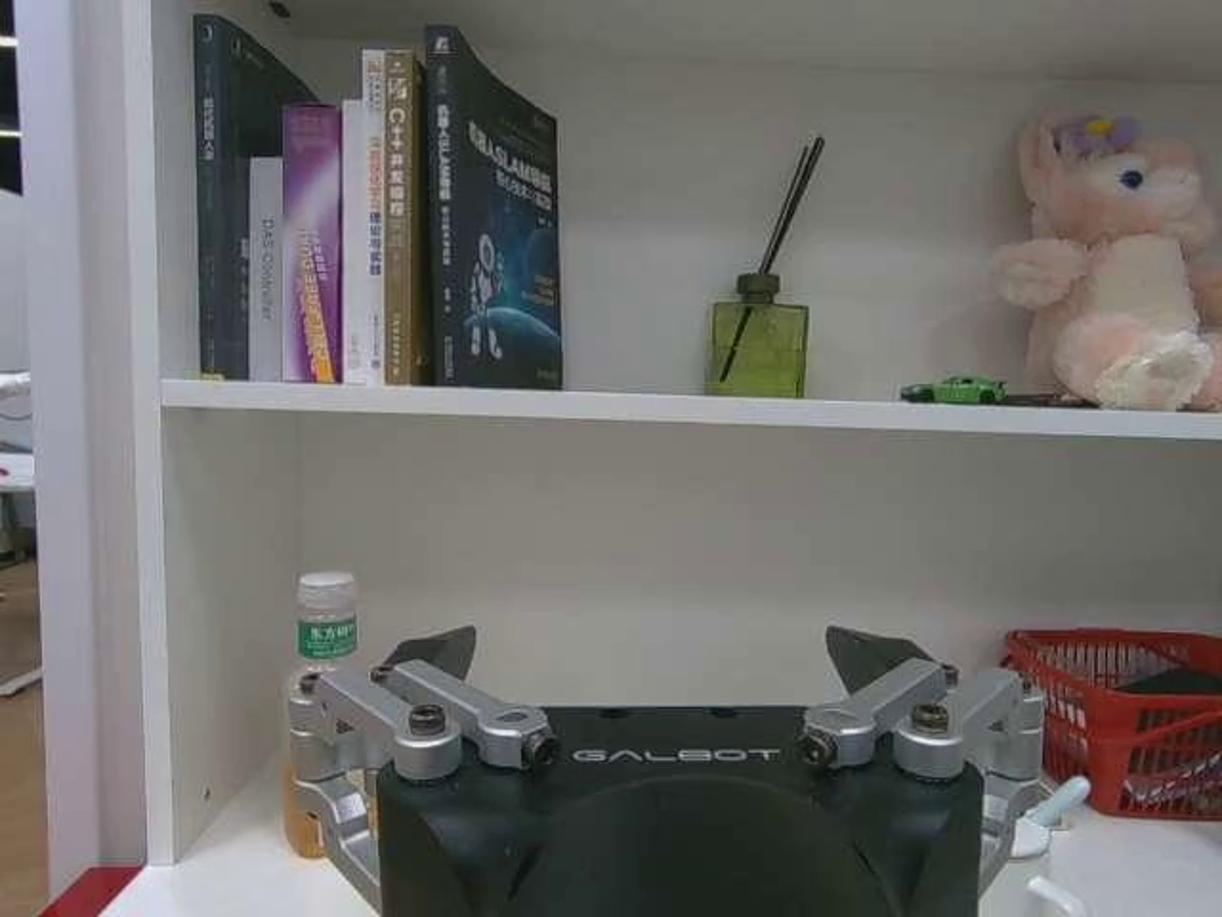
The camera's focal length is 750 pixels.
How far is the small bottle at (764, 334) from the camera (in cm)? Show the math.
True size ≈ 9.0 cm
Opposite edges: (711, 332), (806, 337)
Size in the image = √((806 − 711)² + (337 − 332)²) = 95 px
Distance from the camera = focal length × true size / size in the image = 750 × 9.0 / 95 = 71.1 cm
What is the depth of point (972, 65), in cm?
69.9
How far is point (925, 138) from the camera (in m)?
0.727
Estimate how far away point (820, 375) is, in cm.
75.2
